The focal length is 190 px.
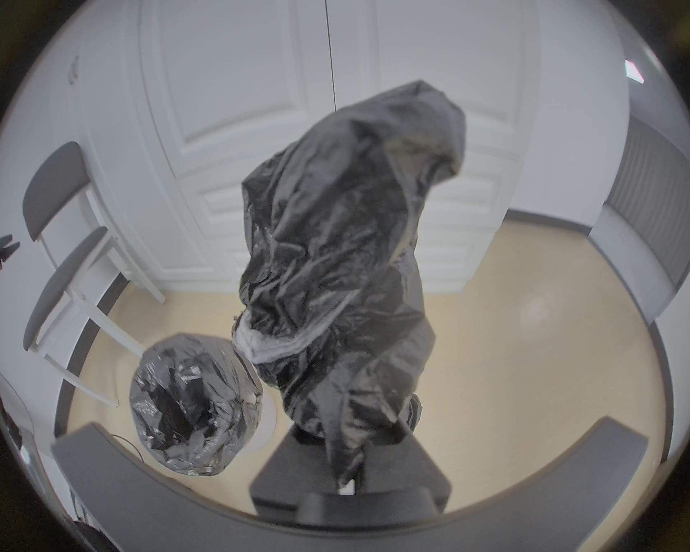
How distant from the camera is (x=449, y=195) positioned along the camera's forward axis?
0.349 m

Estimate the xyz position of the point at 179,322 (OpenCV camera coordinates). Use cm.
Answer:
(-64.7, 18.1, 56.9)

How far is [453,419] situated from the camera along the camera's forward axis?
1.113ft

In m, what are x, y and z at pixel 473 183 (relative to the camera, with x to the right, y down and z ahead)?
(0.274, -0.196, 0.322)

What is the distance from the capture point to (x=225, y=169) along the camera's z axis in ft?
1.050

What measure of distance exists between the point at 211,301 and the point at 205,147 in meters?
0.563

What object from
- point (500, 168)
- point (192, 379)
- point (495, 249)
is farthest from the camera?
point (495, 249)

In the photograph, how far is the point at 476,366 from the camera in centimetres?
42.1

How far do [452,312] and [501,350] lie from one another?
19.9 cm

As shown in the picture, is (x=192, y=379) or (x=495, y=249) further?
(x=495, y=249)

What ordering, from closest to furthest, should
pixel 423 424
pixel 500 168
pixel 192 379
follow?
pixel 192 379, pixel 500 168, pixel 423 424

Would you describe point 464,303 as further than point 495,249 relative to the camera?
No

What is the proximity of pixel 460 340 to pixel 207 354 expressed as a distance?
61.4 centimetres

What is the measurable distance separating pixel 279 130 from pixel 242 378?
0.419 m

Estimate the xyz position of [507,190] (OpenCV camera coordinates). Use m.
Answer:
(0.373, -0.196, 0.317)

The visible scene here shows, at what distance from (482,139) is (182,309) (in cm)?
108.1

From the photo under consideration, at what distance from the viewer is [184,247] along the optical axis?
1.584 feet

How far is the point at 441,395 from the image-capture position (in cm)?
38.6

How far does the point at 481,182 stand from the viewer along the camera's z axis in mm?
318

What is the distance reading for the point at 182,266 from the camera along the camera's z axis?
554 millimetres

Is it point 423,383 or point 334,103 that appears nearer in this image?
point 334,103

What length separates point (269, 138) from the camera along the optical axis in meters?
0.284

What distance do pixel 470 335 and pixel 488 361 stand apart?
95mm
